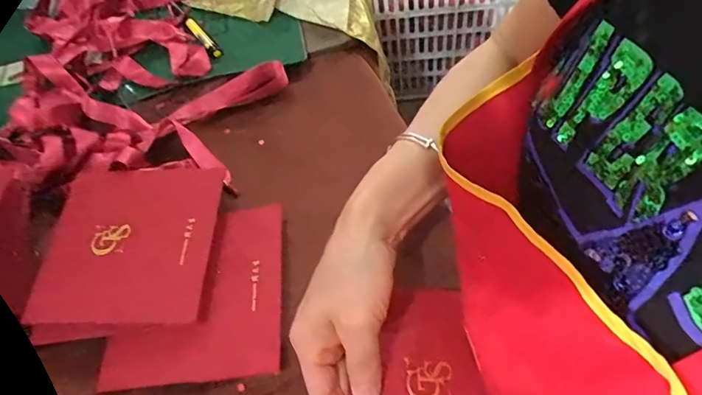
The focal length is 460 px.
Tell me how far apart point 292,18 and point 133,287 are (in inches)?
13.57

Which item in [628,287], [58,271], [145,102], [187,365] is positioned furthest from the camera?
[145,102]

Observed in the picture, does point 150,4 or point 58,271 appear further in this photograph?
point 150,4

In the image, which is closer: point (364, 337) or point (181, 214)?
point (364, 337)

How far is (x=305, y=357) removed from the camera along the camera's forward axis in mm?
271

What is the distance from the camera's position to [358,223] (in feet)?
0.920

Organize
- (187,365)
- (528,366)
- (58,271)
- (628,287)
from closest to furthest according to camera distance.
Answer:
(628,287), (528,366), (187,365), (58,271)

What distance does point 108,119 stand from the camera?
1.483 feet

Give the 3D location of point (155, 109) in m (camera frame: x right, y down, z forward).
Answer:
(-0.210, -0.095, 0.498)

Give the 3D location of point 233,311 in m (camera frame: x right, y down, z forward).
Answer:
(-0.089, 0.086, 0.350)

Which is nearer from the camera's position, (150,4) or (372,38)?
(372,38)

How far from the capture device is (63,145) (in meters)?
0.440

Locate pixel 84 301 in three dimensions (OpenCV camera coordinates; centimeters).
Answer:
(-20.7, 8.1, 36.0)

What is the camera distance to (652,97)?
0.523ft

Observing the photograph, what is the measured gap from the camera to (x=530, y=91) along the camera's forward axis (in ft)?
0.783

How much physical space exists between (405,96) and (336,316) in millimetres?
920

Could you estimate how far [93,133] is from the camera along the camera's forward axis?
43.9 cm

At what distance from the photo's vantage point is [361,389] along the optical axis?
27.2 cm

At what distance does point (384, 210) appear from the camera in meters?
0.288

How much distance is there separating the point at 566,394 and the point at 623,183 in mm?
104

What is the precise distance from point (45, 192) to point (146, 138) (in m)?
0.099

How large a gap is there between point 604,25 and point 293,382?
0.939ft

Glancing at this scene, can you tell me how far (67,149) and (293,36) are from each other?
271 mm
